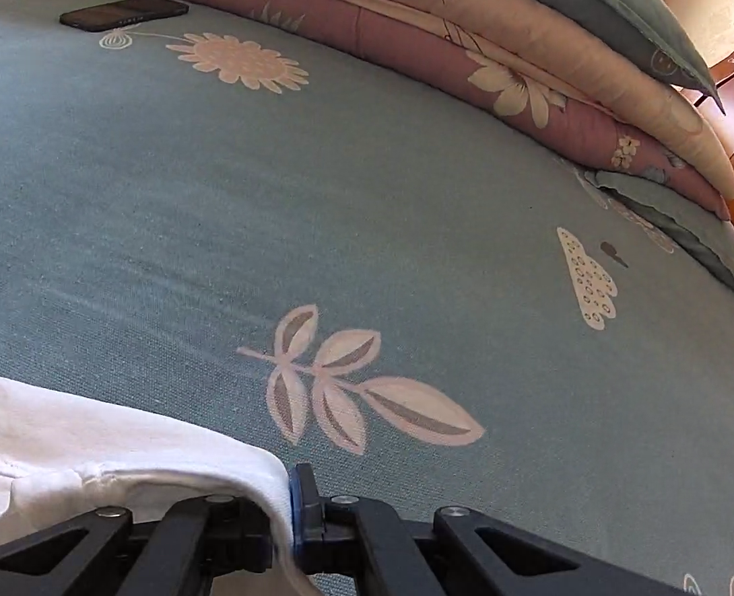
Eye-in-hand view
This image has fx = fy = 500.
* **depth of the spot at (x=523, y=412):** 27.1 centimeters
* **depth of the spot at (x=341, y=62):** 58.5 centimeters
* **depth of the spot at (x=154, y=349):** 20.6 centimeters
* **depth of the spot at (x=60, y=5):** 47.0 centimeters
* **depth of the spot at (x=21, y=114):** 28.4 centimeters
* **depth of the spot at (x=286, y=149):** 37.0 centimeters
